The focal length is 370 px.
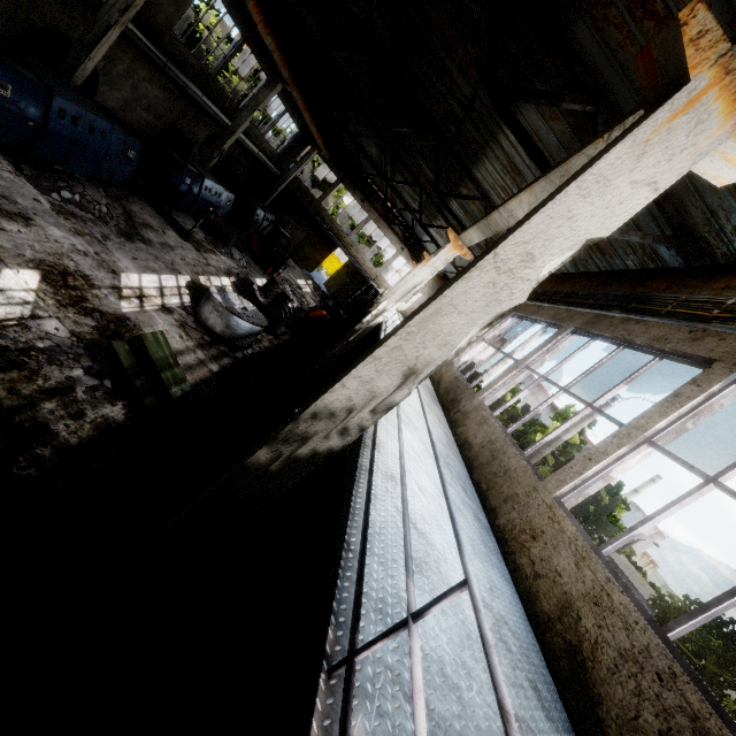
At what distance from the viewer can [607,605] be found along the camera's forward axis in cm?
328

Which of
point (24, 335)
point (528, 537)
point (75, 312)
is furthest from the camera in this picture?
point (75, 312)

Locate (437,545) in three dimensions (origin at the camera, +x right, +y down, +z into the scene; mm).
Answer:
(587, 1500, 3107)

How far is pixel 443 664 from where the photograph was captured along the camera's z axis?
2016mm

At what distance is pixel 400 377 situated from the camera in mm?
3031

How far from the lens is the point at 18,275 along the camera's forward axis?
6961 mm

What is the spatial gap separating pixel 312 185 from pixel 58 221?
29.7 meters

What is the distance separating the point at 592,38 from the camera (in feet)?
17.4

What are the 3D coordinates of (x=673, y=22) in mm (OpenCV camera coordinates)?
(2018, -2283, 2432)

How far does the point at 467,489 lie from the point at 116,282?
958 cm

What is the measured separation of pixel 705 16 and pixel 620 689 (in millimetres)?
4708

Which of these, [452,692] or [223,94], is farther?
[223,94]

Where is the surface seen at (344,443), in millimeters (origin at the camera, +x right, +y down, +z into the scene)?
(-204, 653, 3191)

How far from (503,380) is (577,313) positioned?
2.32 m

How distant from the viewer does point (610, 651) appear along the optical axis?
300 centimetres

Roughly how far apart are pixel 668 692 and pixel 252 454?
3.57 m

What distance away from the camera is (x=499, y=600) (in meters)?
3.41

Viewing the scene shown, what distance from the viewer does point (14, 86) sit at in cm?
862

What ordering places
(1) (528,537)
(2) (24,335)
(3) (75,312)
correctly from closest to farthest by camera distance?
(1) (528,537) → (2) (24,335) → (3) (75,312)

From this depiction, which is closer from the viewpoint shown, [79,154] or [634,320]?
[634,320]

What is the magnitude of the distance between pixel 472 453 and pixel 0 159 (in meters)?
12.9

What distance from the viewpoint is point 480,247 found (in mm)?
13016
